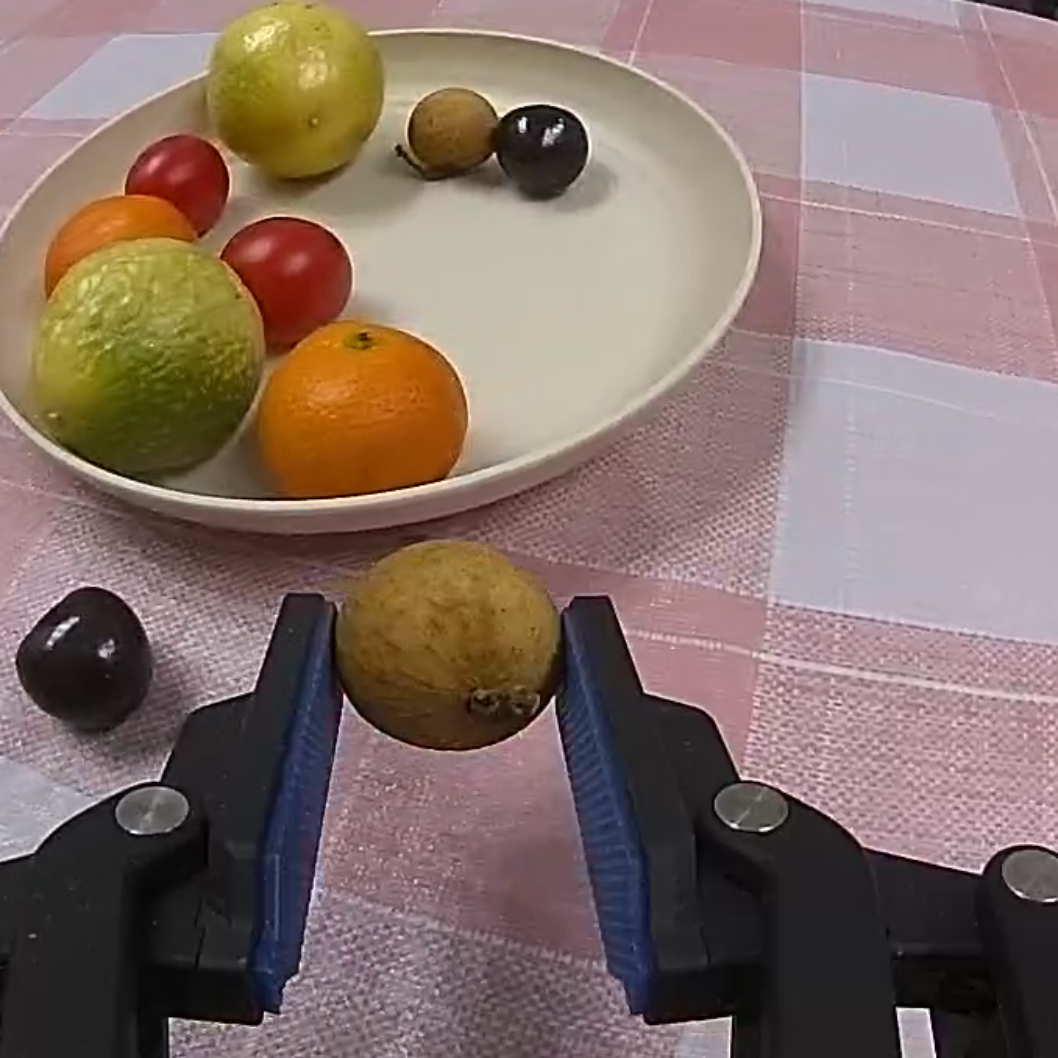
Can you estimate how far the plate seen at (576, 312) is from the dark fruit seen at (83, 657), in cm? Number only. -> 13.7
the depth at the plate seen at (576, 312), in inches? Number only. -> 9.0
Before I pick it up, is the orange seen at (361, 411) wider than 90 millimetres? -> Nope
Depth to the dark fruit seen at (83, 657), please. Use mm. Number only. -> 154
